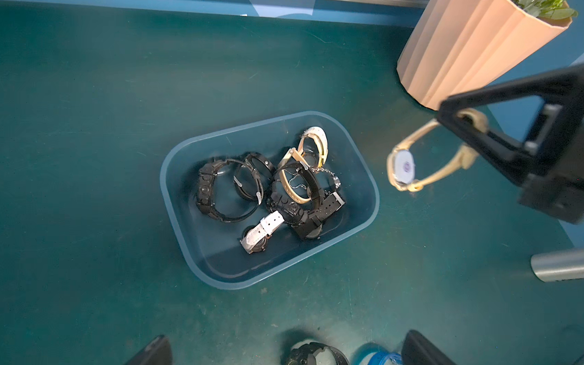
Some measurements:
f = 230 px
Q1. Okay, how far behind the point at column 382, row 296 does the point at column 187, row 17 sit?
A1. 8.2 cm.

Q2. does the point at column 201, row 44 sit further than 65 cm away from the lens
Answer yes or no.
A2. no

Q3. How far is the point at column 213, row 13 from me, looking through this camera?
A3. 41.7 cm from the camera.

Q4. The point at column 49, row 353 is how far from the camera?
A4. Depth: 19.6 cm.

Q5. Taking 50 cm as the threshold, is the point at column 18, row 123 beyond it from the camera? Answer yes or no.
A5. no

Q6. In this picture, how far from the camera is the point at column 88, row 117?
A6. It's 28.7 cm away.

